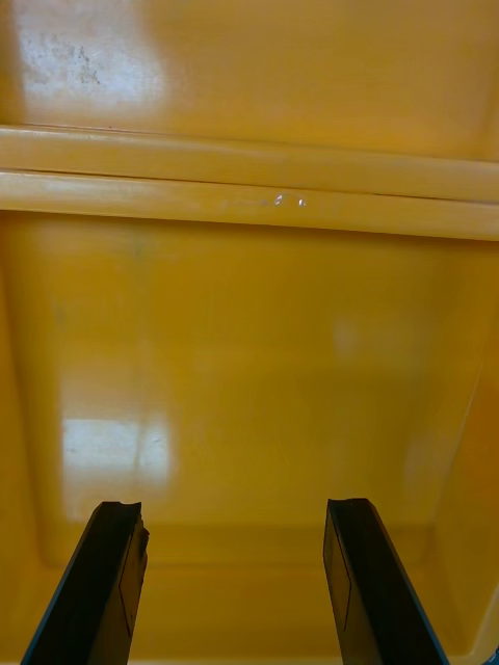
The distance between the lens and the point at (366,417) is 0.277 m.
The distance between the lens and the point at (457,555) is 0.287 m.
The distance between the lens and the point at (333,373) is 0.264 m.
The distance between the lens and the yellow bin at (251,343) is 0.253 m.
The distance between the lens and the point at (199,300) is 0.243 m.
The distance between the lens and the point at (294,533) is 0.311 m.
